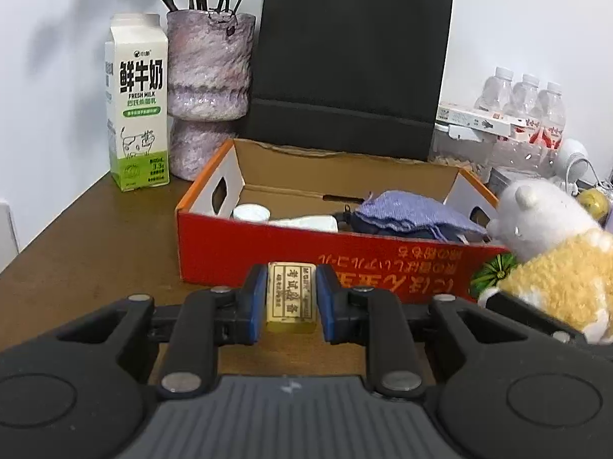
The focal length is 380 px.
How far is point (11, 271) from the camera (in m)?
0.28
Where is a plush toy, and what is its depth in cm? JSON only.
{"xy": [566, 265], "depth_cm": 13.6}
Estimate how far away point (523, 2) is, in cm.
52.3
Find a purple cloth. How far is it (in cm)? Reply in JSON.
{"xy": [410, 215], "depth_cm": 34.2}
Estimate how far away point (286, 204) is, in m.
0.49
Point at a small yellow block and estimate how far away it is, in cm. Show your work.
Pixel: (291, 294)
Edges: (291, 262), (291, 332)
Size in pixels = 332 − 262 = 70 px
Physical size ≈ 2.6 cm
Distance from the camera = focal length × physical size ÷ size in pixels = 380 × 2.6 ÷ 70 = 14.1 cm
